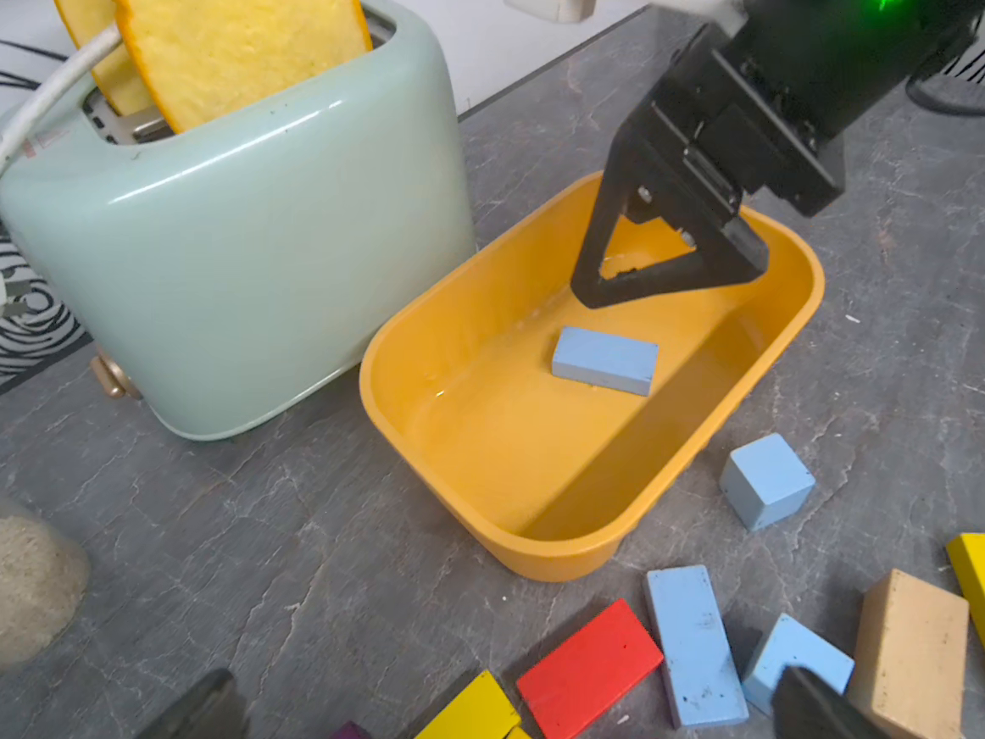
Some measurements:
To move the view from the blue brick at 599,359 over to the light-blue cube at 769,483, should the frame pan left or right? right
A hand sweeping in sideways from the left side of the frame would come level with which one first, the light-blue cube at 769,483 or the blue brick at 599,359? the blue brick
